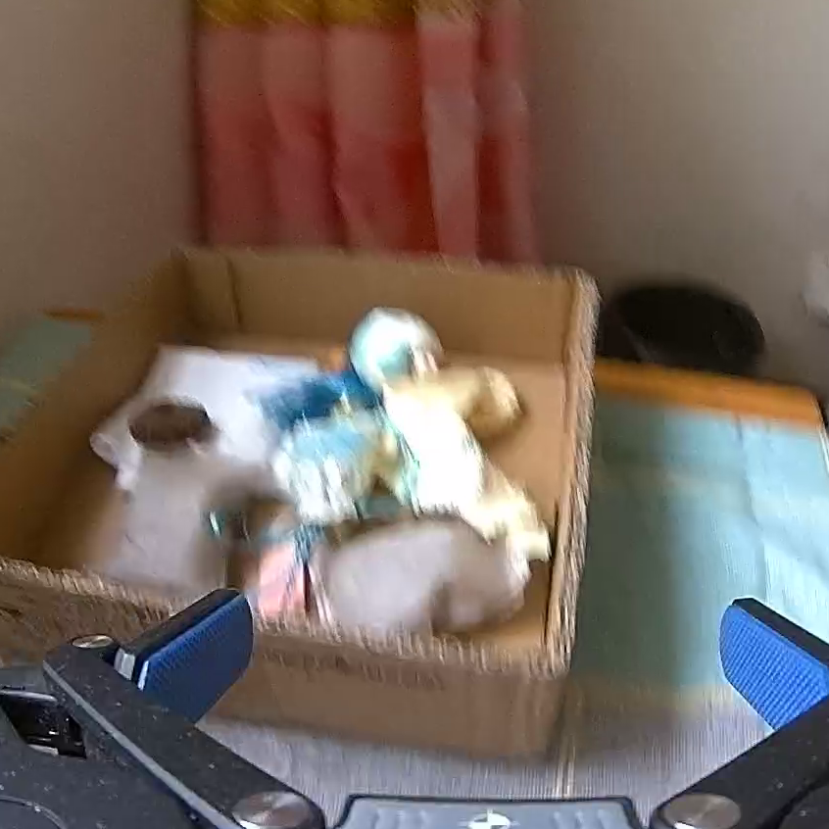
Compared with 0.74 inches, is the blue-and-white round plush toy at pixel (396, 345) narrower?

Nope

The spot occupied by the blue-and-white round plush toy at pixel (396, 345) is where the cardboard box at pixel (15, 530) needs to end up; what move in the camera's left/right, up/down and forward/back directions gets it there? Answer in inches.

Right: 6.7 inches, up: 3.5 inches and forward: 3.3 inches

